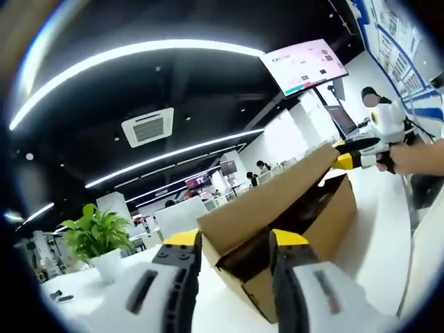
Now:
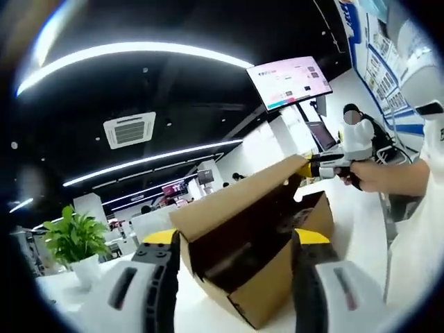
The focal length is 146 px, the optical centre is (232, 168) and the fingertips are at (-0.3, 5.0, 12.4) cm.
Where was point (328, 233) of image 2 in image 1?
[350, 220]
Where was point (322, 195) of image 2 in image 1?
[344, 178]
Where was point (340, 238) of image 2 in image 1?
[364, 224]
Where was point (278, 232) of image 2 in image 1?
[300, 218]
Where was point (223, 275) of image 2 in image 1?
[242, 263]
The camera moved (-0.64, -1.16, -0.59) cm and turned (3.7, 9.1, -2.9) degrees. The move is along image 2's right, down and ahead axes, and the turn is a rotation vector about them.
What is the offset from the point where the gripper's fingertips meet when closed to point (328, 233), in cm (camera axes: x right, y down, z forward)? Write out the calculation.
Same point in image 1: (350, 220)
Lens distortion: too large to triangulate
Depth by eye ≈ 24.5 cm
Right of the camera ≈ 20.8 cm
Down from the camera ≈ 14.1 cm
From the fingertips = (right, down, depth) - fingertips = (20.8, 14.1, 24.5) - (-0.3, 5.0, 12.4) = (21.1, 9.1, 12.1) cm
Would closing now pinch that exact spot? no
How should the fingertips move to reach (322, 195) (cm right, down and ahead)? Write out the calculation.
Same point in image 1: (344, 178)
Lens distortion: too large to triangulate
Depth by eye ≈ 26.7 cm
Right of the camera ≈ 19.1 cm
Down from the camera ≈ 5.7 cm
From the fingertips = (right, down, depth) - fingertips = (19.1, 5.7, 26.7) - (-0.3, 5.0, 12.4) = (19.4, 0.7, 14.3) cm
Would closing now pinch that exact spot? no
